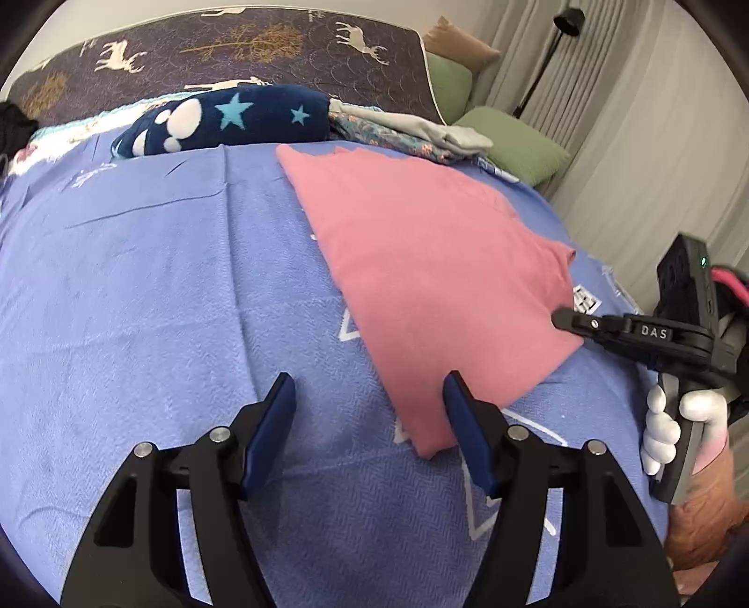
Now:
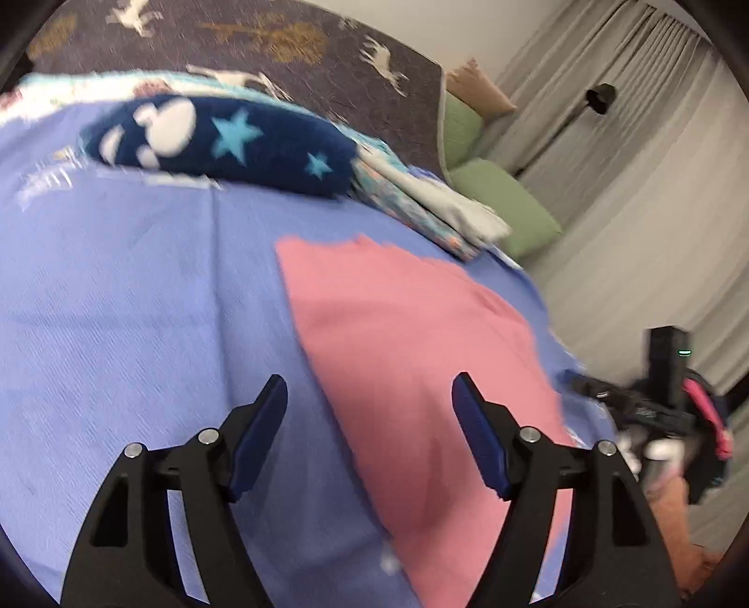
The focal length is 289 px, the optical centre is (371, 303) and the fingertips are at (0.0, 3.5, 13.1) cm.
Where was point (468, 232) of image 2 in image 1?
[436, 137]
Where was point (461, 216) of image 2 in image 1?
[427, 126]
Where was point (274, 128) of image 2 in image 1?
[259, 97]
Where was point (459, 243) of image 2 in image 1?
[431, 149]
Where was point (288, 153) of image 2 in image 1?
[275, 111]
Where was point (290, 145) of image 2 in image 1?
[275, 106]
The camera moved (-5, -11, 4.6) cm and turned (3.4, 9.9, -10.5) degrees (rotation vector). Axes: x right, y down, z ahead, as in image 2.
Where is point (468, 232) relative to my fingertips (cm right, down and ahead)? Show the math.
In image 1: (436, 137)
Lens distortion: too large to triangulate
Estimated depth: about 32.7 cm
Right of the camera: about 11.8 cm
Down from the camera: about -8.6 cm
Offset = (right, down, depth) - fingertips = (11.8, -8.6, 32.7) - (0.0, 3.5, 13.1) = (11.8, -12.1, 19.6) cm
Between the fingers? no
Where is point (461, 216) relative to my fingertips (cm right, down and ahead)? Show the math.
In image 1: (427, 126)
Lens distortion: too large to triangulate
Estimated depth: about 32.7 cm
Right of the camera: about 11.0 cm
Down from the camera: about -10.6 cm
Offset = (right, down, depth) - fingertips = (11.0, -10.6, 32.7) - (0.0, 3.5, 13.1) = (11.0, -14.1, 19.6) cm
Between the fingers? no
